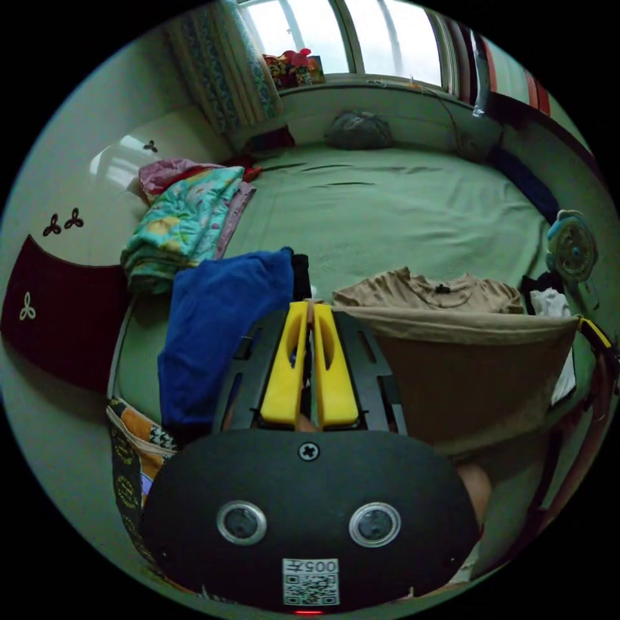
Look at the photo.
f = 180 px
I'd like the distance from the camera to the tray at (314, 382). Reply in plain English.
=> I can't see the tray here.
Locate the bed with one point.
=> (400, 206)
